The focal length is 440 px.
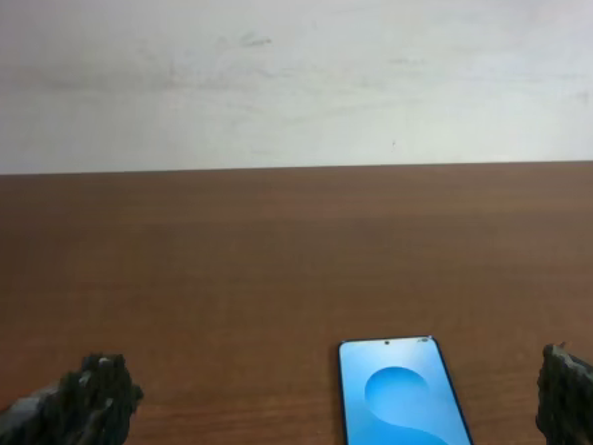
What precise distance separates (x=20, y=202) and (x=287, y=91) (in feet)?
1.176

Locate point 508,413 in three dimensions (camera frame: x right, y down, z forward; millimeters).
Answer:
(137, 124, 267)

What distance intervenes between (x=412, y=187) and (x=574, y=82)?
270mm

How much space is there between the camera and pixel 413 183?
565 mm

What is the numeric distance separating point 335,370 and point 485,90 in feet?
1.455

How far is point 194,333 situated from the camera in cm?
35.1

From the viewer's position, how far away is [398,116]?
585 millimetres

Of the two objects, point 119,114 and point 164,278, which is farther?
point 119,114

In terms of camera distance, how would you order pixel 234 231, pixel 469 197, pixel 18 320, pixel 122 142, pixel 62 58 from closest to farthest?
pixel 18 320
pixel 234 231
pixel 469 197
pixel 62 58
pixel 122 142

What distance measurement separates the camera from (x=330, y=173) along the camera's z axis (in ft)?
1.970

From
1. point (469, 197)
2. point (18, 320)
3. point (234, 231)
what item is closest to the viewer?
point (18, 320)

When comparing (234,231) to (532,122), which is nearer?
(234,231)

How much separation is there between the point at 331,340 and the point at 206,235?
202mm

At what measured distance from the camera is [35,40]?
1.811 feet

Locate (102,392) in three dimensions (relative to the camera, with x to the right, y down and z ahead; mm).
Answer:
(-38, 33, 88)

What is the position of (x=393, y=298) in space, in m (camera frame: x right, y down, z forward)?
(0.085, 0.066, 0.371)

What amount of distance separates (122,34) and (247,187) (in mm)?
237

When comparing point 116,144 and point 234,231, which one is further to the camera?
point 116,144

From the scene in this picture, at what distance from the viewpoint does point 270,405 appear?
0.946ft

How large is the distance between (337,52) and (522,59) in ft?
0.802

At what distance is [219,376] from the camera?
31.2 centimetres

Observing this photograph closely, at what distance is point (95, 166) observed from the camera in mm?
632

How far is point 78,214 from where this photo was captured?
1.741ft
